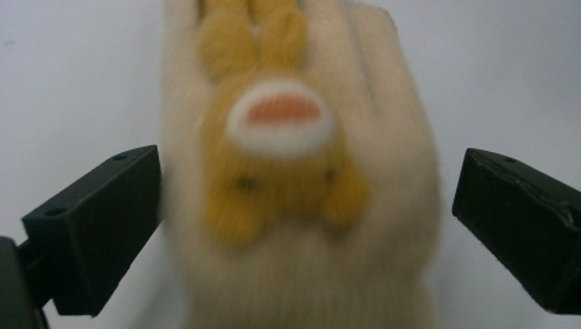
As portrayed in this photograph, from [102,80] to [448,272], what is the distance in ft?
0.559

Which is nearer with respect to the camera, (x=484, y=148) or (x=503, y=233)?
(x=503, y=233)

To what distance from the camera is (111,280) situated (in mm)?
64

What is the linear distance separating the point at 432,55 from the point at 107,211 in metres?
0.149

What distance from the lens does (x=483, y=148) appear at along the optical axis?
134 millimetres

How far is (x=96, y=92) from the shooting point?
0.429ft

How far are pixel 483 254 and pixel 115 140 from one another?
0.162 meters

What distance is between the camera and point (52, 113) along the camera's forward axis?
0.418ft

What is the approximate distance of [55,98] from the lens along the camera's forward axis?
0.424ft

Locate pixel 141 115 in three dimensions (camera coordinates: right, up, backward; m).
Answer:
(-0.065, 0.021, -0.129)

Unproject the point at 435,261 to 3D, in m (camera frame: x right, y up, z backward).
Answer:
(0.059, -0.039, -0.121)

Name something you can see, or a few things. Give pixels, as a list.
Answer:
- glove (302, 178)

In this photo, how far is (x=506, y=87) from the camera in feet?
0.472

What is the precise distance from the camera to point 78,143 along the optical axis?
12.4cm

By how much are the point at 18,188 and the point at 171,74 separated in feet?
0.253

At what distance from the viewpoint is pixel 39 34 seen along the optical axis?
0.137 metres

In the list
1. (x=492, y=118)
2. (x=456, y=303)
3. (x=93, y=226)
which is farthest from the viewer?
(x=492, y=118)

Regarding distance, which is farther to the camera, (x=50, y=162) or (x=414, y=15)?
(x=414, y=15)
